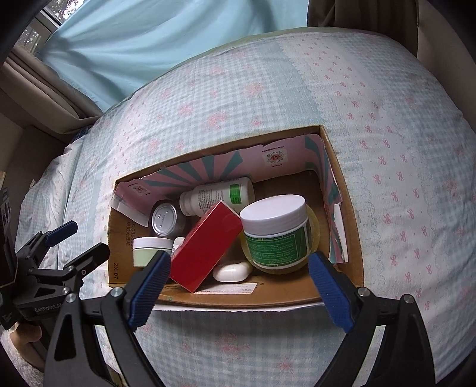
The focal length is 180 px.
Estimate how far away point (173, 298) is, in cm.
17.0
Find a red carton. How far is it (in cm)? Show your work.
Pixel: (215, 231)
Opposite edges: (188, 233), (220, 257)
Span in pixels = sqrt((220 - 188)**2 + (257 - 233)**2) = 40 px
True span ~ 4.5 cm
Distance = focal length * true span / span in pixels = 180 * 4.5 / 40 = 20.2 cm
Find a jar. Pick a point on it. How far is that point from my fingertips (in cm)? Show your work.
Where the fingertips would meet: at (240, 254), depth ~ 12.9 cm
Jar: at (276, 227), depth ~ 15.9 cm
Ahead = object depth - fingertip depth = 15.9 - 12.9 = 3.0 cm
Right of the fingertips ~ 3.3 cm
Down from the fingertips ~ -1.5 cm
Distance = sqrt(ahead**2 + right**2 + down**2) = sqrt(3.0**2 + 3.3**2 + (-1.5)**2) = 4.7 cm
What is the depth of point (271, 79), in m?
0.334
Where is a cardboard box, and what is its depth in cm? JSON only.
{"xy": [294, 288], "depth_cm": 15.6}
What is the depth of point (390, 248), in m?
0.184
